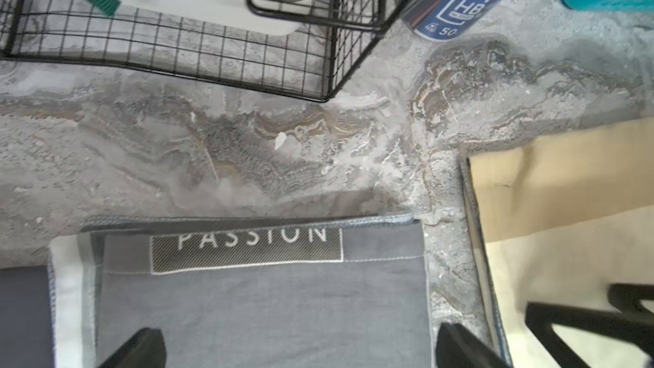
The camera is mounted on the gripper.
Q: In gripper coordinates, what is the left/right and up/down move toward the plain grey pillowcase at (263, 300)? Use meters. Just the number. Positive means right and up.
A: (-0.025, -0.080)
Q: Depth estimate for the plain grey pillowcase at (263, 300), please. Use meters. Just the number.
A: 0.202
